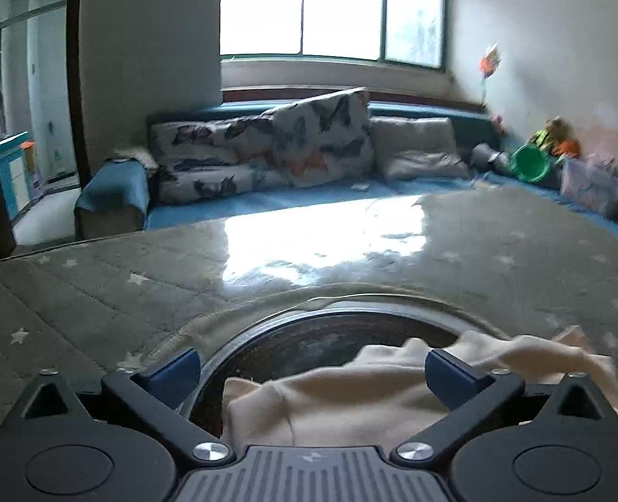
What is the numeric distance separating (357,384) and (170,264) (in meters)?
0.25

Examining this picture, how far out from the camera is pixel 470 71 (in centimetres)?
245.9

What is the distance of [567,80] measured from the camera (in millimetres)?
1620

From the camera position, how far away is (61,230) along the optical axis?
6.403 feet

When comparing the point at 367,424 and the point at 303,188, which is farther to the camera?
the point at 303,188

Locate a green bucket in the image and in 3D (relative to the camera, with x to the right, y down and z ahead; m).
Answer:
[532, 164], at (1.398, -0.560, 1.835)

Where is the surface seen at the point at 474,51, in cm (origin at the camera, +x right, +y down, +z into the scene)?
(136.6, -168.3, 234.8)

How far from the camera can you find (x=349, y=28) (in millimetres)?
2383

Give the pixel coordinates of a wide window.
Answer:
[330,0]

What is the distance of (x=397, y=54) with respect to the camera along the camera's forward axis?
8.484 feet

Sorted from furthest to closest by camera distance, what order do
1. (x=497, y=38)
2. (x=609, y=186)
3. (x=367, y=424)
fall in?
1. (x=497, y=38)
2. (x=609, y=186)
3. (x=367, y=424)

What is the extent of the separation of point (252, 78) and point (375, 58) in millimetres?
1062

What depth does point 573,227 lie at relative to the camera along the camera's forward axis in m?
0.49

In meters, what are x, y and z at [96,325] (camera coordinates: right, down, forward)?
(-0.186, 0.063, 0.262)

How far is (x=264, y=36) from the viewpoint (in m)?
2.25

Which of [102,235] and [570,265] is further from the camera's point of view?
[102,235]

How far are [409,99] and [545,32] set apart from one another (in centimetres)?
118.2

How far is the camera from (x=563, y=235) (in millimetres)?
454

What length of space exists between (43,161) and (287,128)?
10.572 ft
